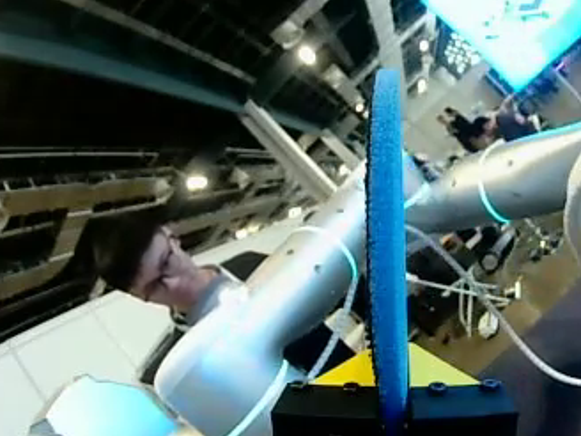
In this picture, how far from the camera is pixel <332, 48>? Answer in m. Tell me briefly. Along the camera's viewing axis, pixel <332, 48> is 6.47 meters out.
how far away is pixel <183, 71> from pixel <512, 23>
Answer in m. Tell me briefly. Measured point to point, pixel <512, 23> and pixel <183, 71> are 4.74 meters apart.
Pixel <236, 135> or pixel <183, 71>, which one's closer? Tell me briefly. Pixel <183, 71> and pixel <236, 135> differ in depth, and the closer of them is pixel <183, 71>.
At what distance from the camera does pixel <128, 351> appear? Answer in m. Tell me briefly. Along the camera's viewing axis, pixel <128, 351> is 2.87 meters out.
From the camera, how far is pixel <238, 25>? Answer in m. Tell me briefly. Pixel <238, 25> is at a depth of 5.22 meters.
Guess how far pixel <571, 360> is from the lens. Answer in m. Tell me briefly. The range from the camera to pixel <571, 360> is 0.55 meters.
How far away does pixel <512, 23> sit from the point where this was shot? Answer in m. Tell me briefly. Relative to the camera, pixel <512, 23> sits at a depth of 1.21 meters.
